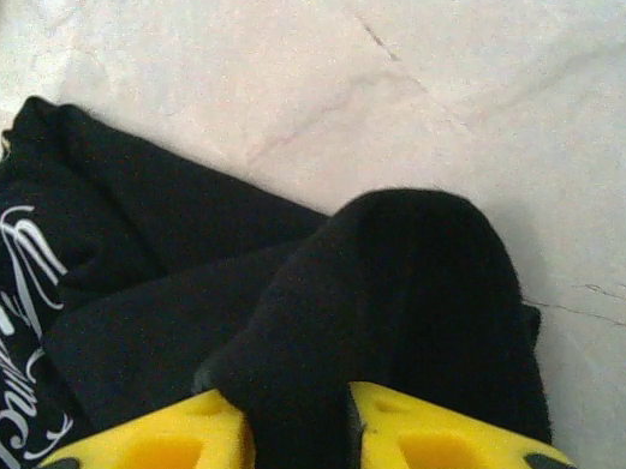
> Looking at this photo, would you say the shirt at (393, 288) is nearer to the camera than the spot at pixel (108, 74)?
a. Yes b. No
a.
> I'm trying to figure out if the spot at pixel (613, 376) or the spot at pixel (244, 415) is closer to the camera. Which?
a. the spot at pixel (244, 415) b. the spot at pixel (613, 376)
a.
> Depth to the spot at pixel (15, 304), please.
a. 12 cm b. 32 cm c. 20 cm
c.
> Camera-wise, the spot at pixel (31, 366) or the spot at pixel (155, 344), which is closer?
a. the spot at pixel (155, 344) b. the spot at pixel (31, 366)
a.
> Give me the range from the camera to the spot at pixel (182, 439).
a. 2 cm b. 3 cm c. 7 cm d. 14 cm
c.
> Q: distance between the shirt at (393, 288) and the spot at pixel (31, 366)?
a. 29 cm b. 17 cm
b.
